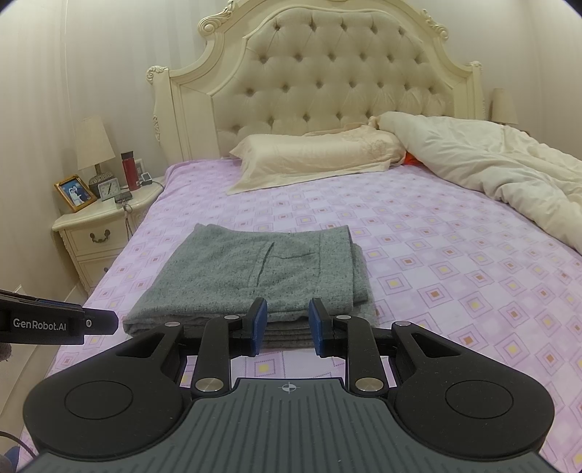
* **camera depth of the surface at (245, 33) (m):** 0.978
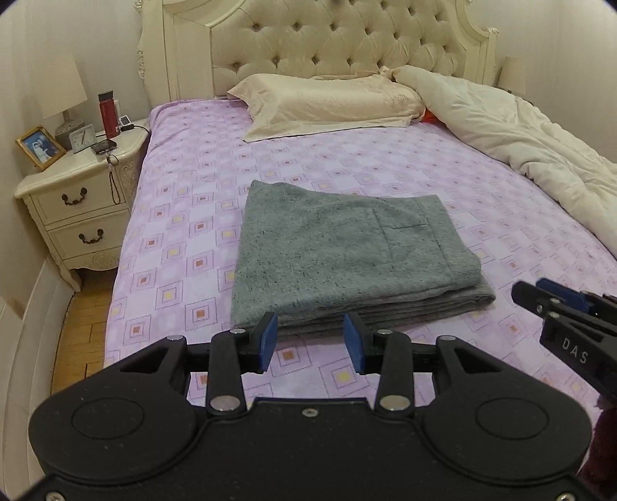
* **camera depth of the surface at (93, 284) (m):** 1.035
